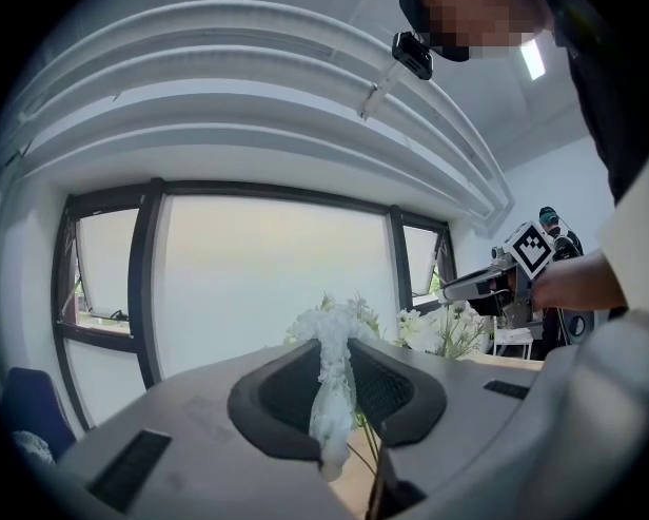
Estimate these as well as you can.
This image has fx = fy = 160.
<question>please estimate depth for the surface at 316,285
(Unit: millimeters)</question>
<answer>939 mm</answer>
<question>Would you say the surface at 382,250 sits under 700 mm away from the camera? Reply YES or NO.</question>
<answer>NO</answer>
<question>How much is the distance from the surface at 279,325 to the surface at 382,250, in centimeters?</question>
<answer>90.2 cm</answer>
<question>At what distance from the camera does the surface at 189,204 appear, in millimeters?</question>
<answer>721 mm</answer>
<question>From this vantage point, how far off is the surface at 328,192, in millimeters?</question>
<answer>981 mm</answer>
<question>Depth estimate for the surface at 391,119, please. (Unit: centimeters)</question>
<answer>62.4 cm</answer>
